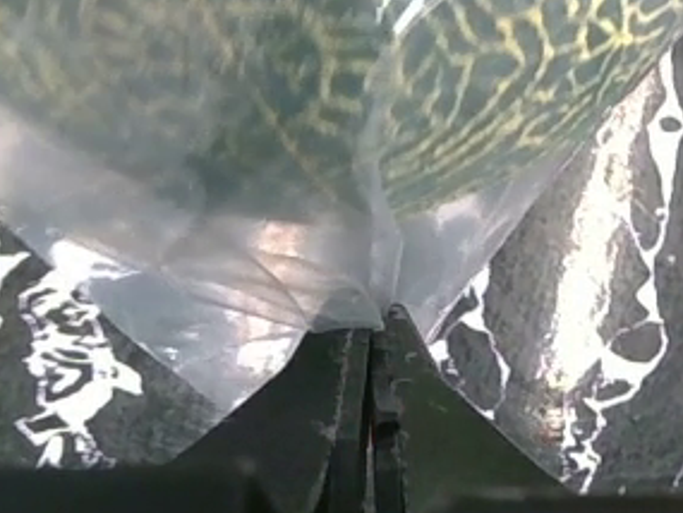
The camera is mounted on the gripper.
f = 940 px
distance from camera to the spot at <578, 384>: 26 cm
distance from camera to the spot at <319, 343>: 12 cm
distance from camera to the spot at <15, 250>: 21 cm
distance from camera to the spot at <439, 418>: 9 cm
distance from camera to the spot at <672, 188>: 24 cm
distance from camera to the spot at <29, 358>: 21 cm
